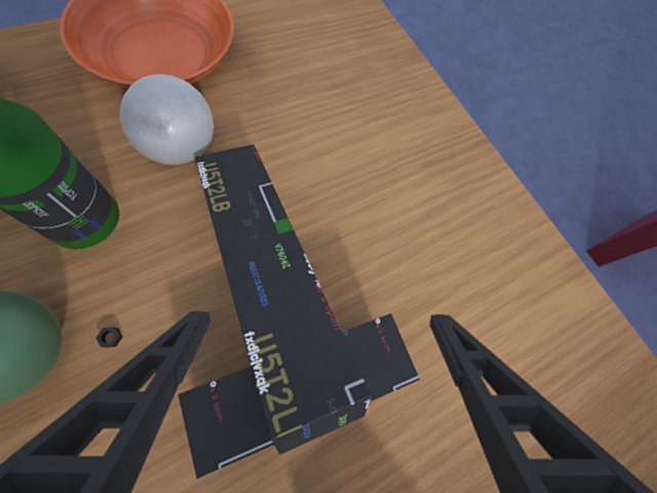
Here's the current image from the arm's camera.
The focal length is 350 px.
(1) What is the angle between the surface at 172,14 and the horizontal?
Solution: 33 degrees
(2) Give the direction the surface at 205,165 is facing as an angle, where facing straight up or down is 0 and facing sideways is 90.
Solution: 19 degrees
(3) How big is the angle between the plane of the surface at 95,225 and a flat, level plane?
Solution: 90 degrees
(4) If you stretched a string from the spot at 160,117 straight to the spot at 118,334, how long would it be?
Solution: 15 centimetres
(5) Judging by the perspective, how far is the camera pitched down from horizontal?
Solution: 67 degrees
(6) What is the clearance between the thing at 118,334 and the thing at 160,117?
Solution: 13 centimetres
